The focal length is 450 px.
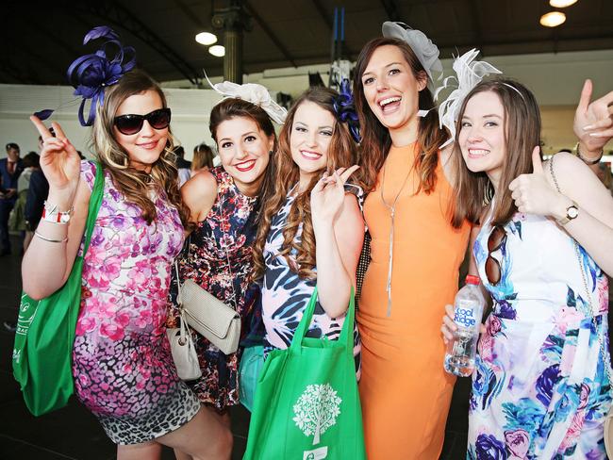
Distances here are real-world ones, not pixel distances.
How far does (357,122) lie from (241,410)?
8.13 ft

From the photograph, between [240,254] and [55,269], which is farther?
[240,254]

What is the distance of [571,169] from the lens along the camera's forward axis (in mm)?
1503

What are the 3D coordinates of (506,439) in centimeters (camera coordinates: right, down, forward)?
(70, 73, 157)

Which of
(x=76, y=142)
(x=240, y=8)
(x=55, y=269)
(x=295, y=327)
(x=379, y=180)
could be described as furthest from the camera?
(x=76, y=142)

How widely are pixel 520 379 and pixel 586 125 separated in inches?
37.4

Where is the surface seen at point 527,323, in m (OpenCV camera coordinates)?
(0.75, 0.32, 1.53)

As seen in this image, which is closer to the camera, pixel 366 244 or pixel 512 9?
pixel 366 244

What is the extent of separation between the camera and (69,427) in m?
3.17

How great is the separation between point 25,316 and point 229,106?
4.28 feet

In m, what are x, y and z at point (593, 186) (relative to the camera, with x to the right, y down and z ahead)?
(0.93, -0.14, 1.47)

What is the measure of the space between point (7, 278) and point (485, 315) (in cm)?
701

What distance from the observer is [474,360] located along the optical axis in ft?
5.65

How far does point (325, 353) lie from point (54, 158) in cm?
114

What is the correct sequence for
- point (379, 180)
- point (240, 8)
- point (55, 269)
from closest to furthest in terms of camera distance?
point (55, 269), point (379, 180), point (240, 8)

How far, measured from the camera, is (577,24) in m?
9.71

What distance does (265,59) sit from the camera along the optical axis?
1290cm

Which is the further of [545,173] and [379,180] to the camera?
[379,180]

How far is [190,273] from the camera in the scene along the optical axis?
220cm

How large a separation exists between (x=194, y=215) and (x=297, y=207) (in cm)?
55

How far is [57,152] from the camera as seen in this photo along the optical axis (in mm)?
1564

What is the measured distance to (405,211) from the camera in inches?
77.0

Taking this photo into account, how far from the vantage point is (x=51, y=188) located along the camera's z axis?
1.52 metres
